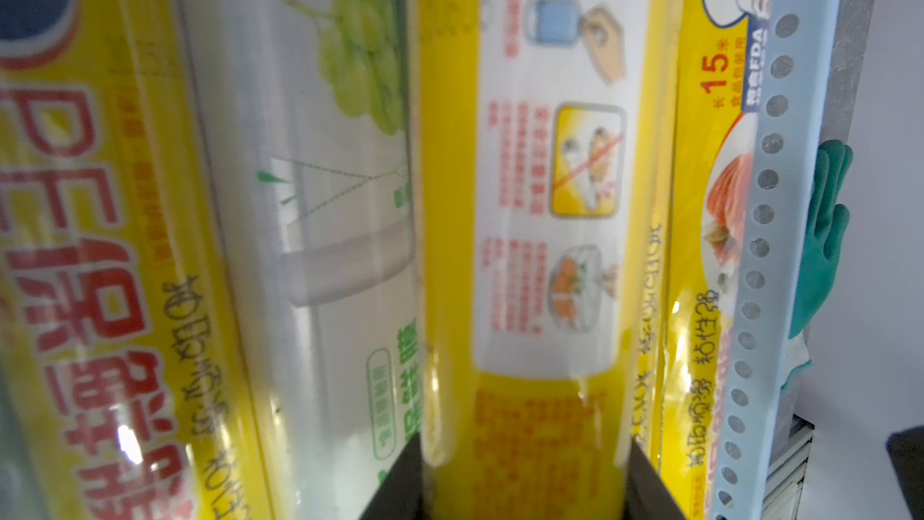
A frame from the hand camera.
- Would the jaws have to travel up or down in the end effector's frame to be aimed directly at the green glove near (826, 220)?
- Down.
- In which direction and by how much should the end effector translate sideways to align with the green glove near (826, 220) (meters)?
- Right: 0.290 m.
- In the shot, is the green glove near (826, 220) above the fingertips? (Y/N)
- Y.
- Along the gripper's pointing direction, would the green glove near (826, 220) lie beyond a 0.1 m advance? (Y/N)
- Y.
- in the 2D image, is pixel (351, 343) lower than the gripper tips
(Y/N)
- N.
